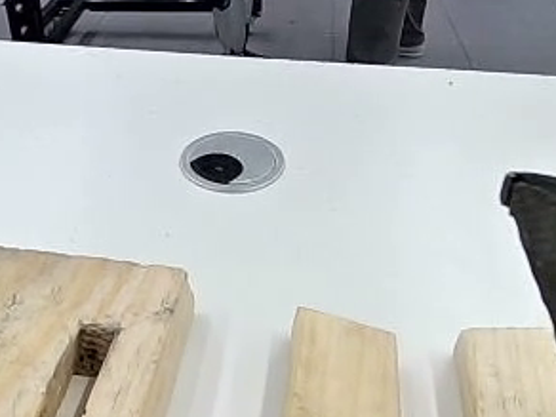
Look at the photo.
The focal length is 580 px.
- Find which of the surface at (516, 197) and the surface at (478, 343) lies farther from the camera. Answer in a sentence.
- That would be the surface at (478, 343).
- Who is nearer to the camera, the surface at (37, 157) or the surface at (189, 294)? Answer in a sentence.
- It looks like the surface at (189, 294) is nearer.
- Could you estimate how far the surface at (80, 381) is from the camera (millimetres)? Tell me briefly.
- 203 millimeters or so.
